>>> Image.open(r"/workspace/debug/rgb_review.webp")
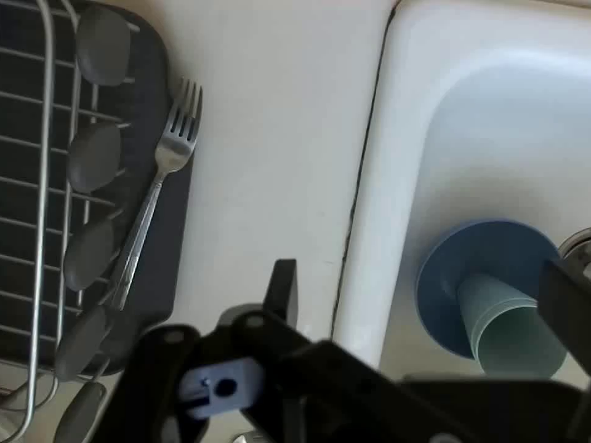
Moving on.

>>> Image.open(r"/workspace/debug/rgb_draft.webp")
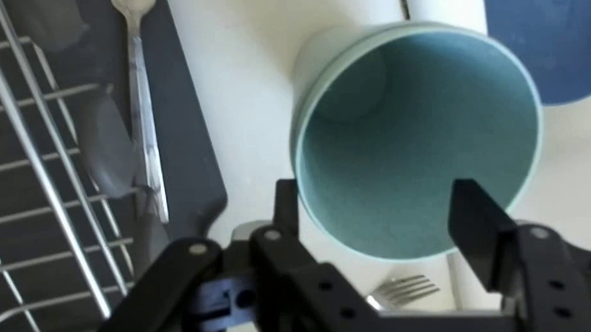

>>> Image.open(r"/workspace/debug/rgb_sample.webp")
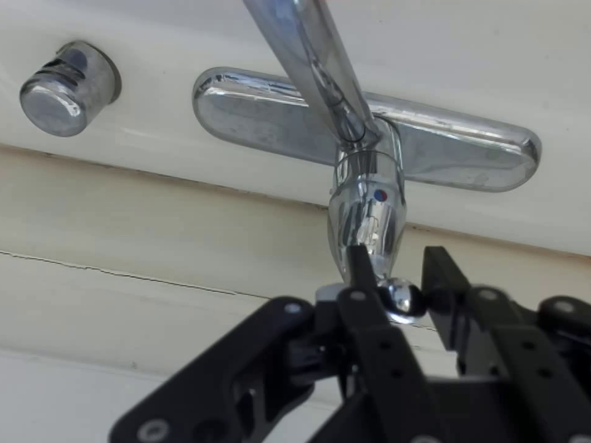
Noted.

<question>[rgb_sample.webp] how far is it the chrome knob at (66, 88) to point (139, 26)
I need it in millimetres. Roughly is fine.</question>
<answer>65 mm.</answer>
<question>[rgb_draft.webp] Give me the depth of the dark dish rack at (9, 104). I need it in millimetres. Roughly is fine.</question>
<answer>179 mm.</answer>
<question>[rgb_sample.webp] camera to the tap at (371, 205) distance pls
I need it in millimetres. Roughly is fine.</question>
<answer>249 mm.</answer>
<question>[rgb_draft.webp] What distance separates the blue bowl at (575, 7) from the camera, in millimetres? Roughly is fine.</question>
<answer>470 mm.</answer>
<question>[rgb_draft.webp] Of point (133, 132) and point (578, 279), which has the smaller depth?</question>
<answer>Point (578, 279).</answer>
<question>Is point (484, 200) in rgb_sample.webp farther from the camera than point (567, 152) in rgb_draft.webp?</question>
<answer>No.</answer>
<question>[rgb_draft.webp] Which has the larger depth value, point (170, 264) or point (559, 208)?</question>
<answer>Point (559, 208).</answer>
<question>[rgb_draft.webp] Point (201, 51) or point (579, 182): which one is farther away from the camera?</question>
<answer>Point (579, 182).</answer>
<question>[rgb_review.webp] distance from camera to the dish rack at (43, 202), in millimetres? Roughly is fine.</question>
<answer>279 mm.</answer>
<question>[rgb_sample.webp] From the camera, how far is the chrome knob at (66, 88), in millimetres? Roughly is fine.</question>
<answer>290 mm.</answer>
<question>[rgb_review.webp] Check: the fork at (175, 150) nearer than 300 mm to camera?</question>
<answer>No.</answer>
